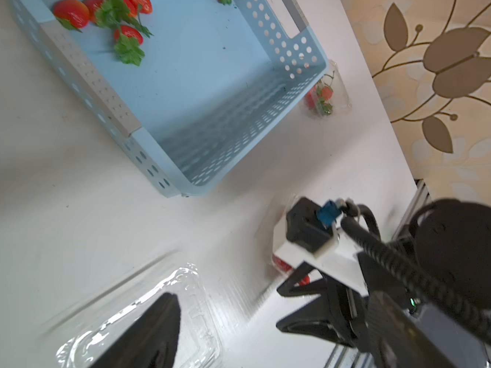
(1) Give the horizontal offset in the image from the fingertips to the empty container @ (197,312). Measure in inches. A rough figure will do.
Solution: To be in line with the empty container @ (197,312), the fingertips should slide 3in to the left.
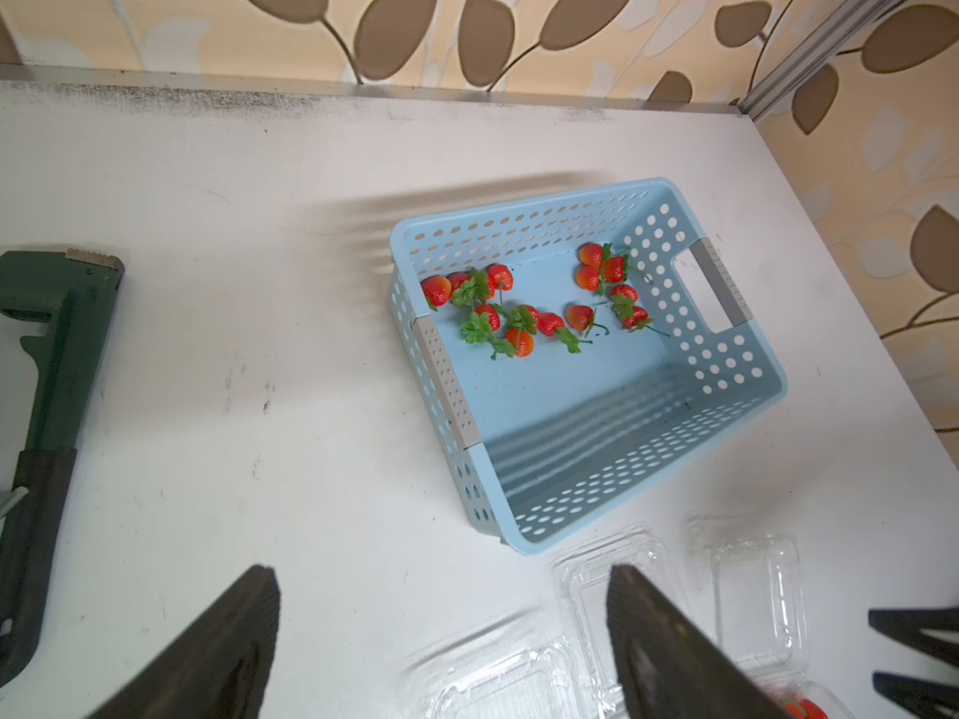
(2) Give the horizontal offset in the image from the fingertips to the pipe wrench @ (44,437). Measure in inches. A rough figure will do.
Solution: To be in line with the pipe wrench @ (44,437), the fingertips should slide 9in to the left.
